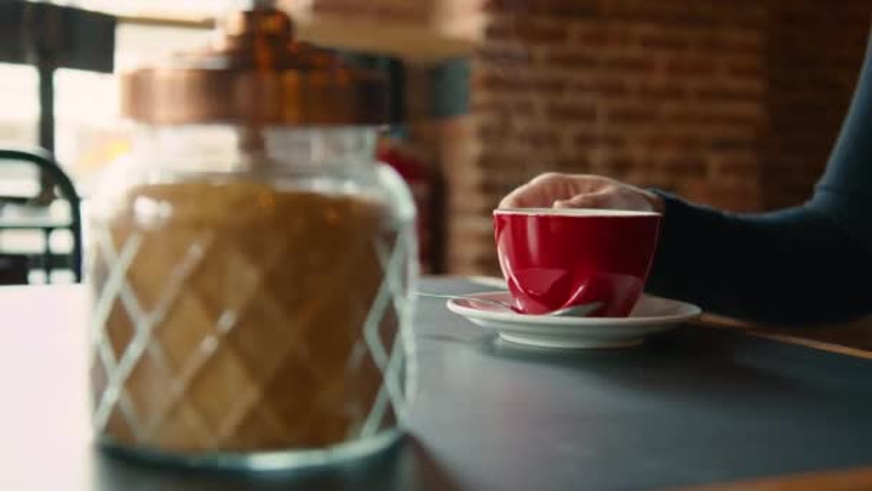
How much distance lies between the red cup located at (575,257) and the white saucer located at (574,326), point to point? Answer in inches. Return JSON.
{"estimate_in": 2.0}

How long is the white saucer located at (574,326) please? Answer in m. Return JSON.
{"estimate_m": 0.146}

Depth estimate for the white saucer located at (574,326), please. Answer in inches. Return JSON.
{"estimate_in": 34.1}

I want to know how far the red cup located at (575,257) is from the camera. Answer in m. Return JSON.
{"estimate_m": 0.898}

